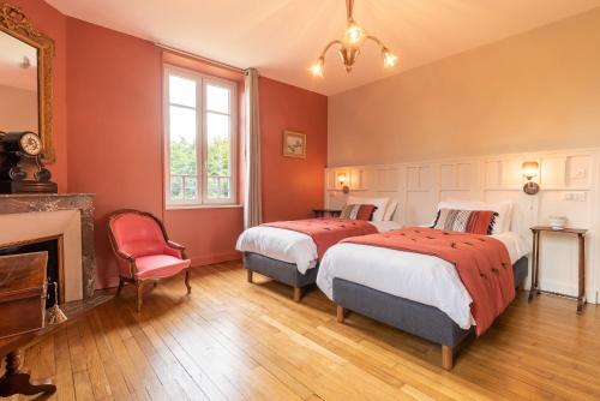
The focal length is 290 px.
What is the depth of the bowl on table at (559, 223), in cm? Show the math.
Edges: (549, 223), (567, 223)
Real size ≈ 18.3 cm
Size in pixels = 567 − 549 = 18 px
Depth = focal length × real size ÷ size in pixels = 290 × 18.3 ÷ 18 = 294.8 cm
